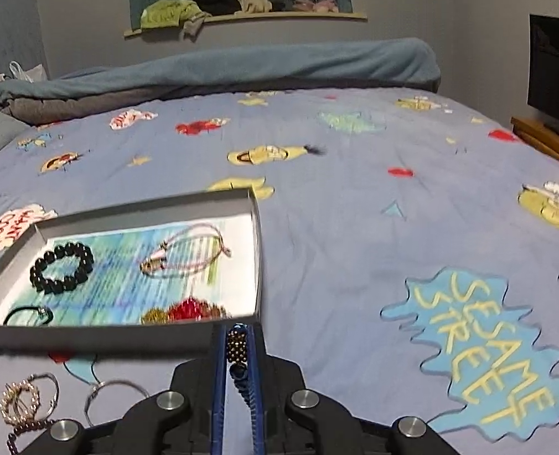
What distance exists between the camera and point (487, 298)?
0.801 ft

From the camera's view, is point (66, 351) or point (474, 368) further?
point (66, 351)

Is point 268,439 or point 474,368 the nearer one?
point 268,439

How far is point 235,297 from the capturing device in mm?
272

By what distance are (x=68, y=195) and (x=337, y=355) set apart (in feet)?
1.641

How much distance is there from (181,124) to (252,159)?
0.342 meters

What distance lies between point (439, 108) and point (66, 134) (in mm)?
1045

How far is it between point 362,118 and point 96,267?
24.38 inches

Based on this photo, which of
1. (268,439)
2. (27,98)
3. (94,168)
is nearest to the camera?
(268,439)

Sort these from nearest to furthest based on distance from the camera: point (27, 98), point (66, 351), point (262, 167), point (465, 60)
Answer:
point (66, 351) < point (262, 167) < point (27, 98) < point (465, 60)

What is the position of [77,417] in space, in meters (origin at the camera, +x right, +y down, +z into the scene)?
(-0.132, 0.127, 0.172)

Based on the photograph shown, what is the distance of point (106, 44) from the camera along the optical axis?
1.880 metres

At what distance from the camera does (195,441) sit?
0.190ft

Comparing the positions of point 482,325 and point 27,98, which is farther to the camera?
point 27,98

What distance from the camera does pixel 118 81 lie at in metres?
1.041

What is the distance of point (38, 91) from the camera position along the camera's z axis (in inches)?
39.94

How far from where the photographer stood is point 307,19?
1.942 m

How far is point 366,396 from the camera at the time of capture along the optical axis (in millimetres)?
187

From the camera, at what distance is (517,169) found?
1.549ft

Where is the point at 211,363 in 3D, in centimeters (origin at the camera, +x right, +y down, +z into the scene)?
(-1.8, 3.7, 8.6)

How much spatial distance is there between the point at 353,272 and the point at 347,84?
93.9 cm

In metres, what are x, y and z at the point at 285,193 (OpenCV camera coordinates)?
(0.008, -0.043, 0.429)

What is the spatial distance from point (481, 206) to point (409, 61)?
2.843 ft
